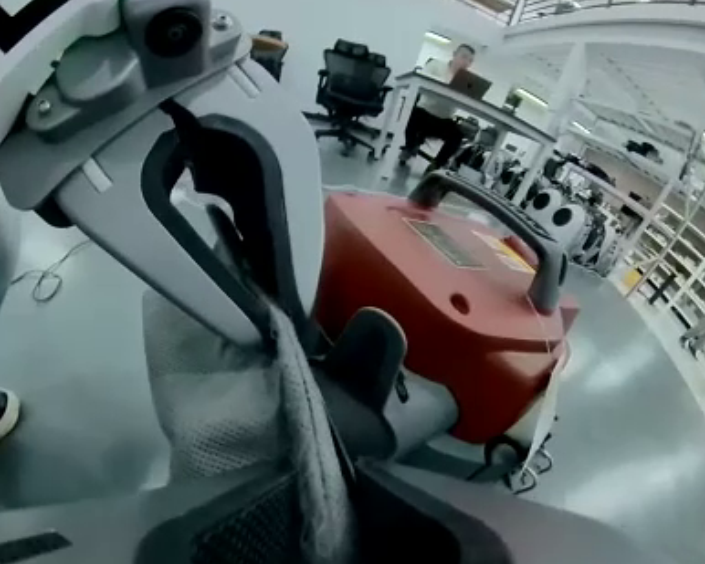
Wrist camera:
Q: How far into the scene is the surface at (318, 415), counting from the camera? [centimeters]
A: 9.7 cm
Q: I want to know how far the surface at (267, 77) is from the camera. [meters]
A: 0.103 m
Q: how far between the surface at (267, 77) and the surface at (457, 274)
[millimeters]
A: 160 mm
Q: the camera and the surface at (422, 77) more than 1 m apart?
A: yes
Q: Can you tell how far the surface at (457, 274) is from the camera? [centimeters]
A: 19.0 cm
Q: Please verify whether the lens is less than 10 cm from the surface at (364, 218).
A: no
